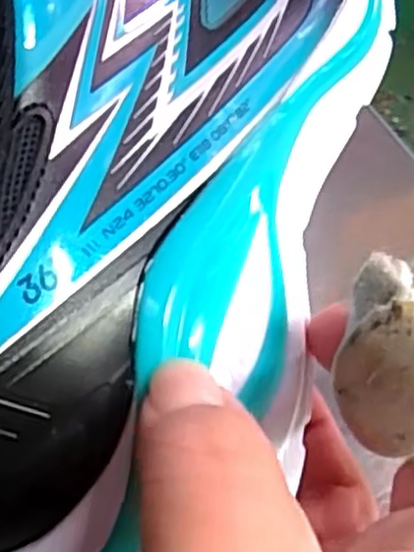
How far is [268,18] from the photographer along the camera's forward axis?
18.5 cm

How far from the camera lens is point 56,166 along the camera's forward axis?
0.456 feet

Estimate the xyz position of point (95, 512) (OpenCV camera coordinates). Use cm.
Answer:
(-2.1, 4.2, 14.3)

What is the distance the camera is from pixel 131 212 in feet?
0.481

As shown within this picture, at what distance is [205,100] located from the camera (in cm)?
16.5

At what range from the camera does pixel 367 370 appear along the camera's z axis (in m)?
0.123

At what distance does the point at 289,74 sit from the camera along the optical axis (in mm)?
185

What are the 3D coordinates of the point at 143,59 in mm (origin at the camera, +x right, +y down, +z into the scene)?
(-14, -49, 160)

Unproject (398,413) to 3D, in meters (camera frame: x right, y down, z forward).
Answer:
(0.029, 0.020, 0.121)

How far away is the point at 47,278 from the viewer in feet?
0.442

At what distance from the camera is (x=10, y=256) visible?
0.131 meters

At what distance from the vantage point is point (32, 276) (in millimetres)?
133
